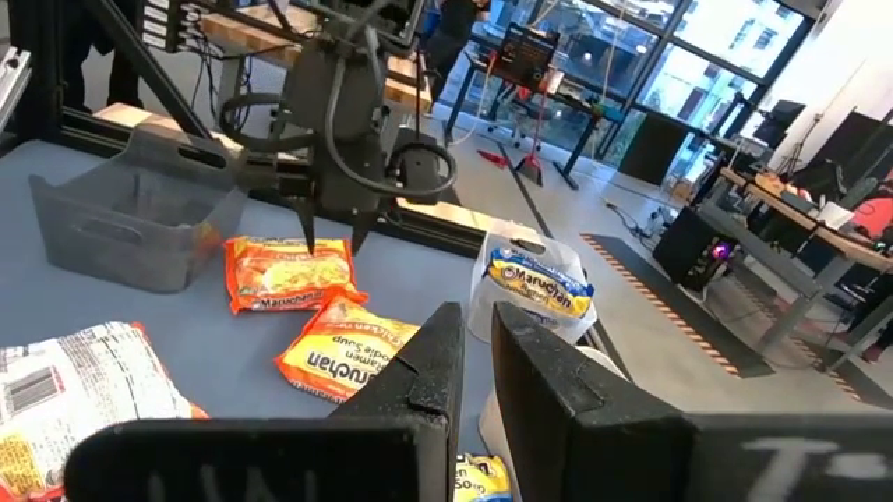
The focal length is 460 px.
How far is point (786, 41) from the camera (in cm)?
419.2
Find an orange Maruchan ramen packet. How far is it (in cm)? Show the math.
Location: (281, 278)
Endpoints: (226, 275), (351, 268)
Apparent size = sqrt((351 - 226)**2 + (275 - 268)**2) = 125 px
Physical size ~ 13.2 cm
Depth = focal length * physical size / apparent size = 460 * 13.2 / 125 = 48.6 cm
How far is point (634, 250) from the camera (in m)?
3.43
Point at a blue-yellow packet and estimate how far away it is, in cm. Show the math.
Location: (532, 279)
Endpoints: (490, 260), (589, 306)
Apparent size = sqrt((589 - 490)**2 + (306 - 260)**2) = 109 px
Physical size ~ 12.0 cm
Depth = focal length * physical size / apparent size = 460 * 12.0 / 109 = 50.6 cm
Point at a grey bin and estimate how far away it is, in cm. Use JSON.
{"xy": [137, 221], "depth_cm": 38.8}
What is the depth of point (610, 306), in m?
2.51
